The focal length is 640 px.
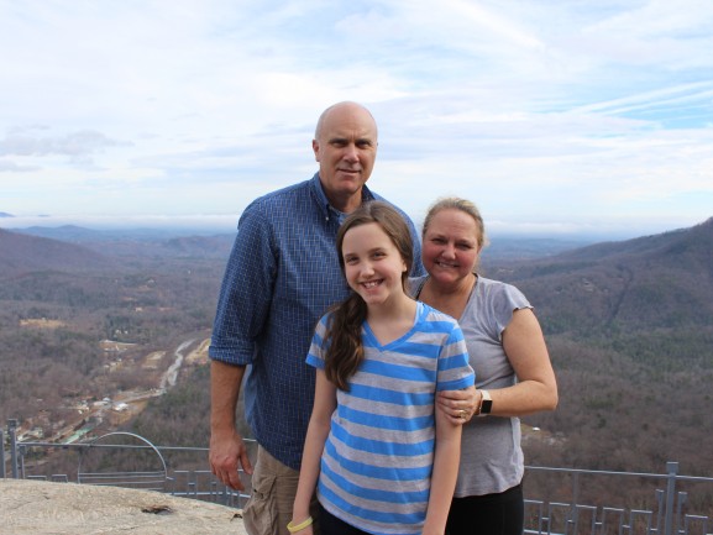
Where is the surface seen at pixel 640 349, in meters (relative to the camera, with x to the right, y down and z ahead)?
(16.95, 4.86, 38.86)

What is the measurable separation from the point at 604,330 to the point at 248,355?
48656mm

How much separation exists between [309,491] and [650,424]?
24.5m

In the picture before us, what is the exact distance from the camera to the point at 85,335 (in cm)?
5384

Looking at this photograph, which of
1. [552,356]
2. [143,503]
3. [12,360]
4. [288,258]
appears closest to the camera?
[288,258]

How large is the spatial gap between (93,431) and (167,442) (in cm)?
547

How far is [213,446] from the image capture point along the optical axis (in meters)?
2.39

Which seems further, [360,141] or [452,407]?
[360,141]

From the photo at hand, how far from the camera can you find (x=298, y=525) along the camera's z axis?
1973 mm

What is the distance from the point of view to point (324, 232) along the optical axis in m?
2.29

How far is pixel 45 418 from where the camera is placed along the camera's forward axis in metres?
31.3

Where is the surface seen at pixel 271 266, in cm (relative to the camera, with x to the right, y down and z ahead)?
(-30, 0, 223)

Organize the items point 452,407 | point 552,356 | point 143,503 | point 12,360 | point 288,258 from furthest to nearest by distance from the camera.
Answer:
point 12,360
point 552,356
point 143,503
point 288,258
point 452,407

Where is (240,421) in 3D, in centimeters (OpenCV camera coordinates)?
(-413, 549, 2281)

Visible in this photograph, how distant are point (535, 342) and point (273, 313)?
0.91 meters

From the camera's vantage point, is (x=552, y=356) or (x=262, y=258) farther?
(x=552, y=356)

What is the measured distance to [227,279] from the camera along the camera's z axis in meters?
2.30

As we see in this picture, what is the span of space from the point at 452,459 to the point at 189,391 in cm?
3210

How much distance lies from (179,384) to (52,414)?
6.71 meters

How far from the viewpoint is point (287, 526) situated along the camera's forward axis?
2.19 m

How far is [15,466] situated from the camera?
6828 mm

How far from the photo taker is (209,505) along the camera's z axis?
442 cm
